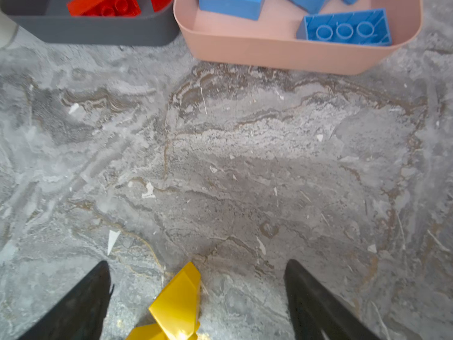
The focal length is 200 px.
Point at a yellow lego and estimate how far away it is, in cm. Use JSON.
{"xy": [173, 308], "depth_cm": 12.9}
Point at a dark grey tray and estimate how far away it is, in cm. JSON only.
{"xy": [32, 2], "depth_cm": 23.3}
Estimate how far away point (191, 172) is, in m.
0.181
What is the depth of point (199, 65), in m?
0.206
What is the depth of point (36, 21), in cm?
19.8
